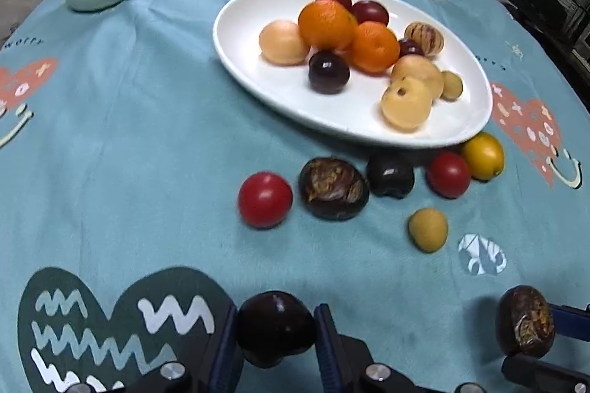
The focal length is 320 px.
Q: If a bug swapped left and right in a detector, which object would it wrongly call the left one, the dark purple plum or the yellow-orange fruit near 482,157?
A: the yellow-orange fruit
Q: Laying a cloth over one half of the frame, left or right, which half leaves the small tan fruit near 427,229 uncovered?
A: left
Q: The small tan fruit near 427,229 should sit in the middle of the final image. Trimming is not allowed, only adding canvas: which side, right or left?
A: right
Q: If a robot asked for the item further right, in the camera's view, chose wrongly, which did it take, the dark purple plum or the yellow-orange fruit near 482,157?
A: the dark purple plum
